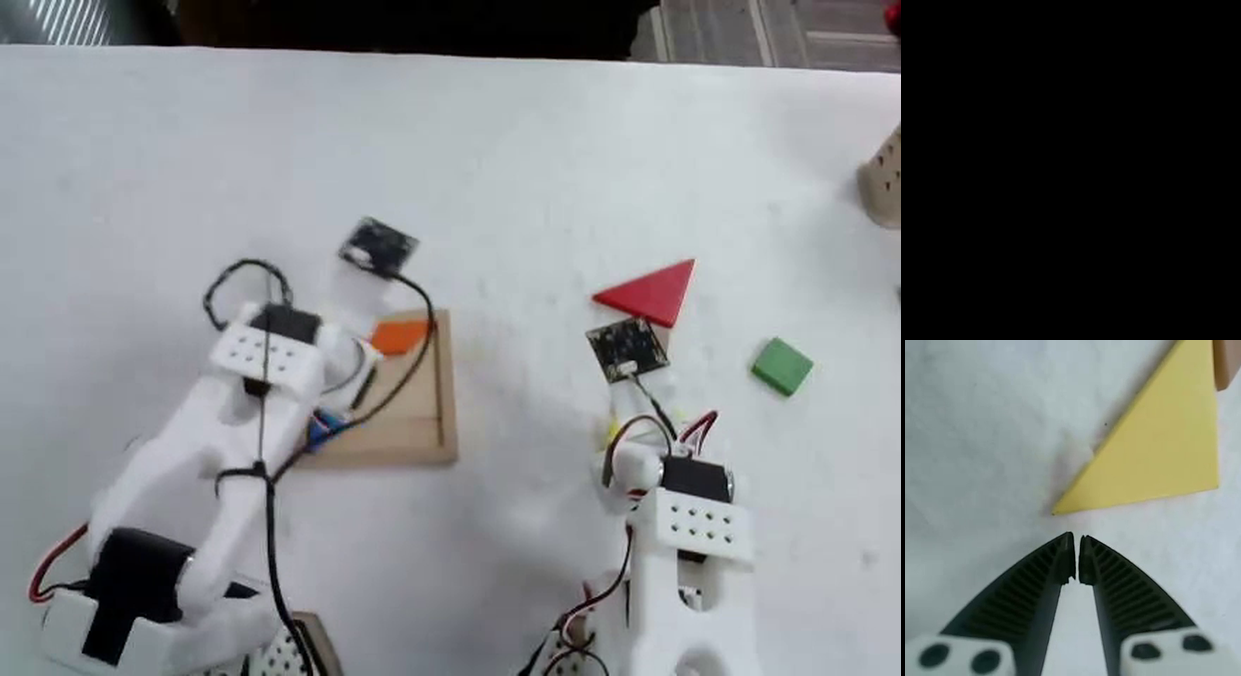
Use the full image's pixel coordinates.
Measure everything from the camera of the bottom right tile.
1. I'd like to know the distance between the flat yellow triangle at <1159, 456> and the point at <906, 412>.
Roughly 10.7 cm.
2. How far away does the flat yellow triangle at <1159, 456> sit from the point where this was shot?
Roughly 13.9 cm.
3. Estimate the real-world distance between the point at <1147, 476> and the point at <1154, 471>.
The distance is about 0.4 cm.
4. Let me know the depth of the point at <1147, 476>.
Maybe 14.0 cm.
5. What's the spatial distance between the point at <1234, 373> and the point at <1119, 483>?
Around 6.8 cm.
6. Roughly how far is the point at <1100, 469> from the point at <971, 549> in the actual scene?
Around 6.7 cm.
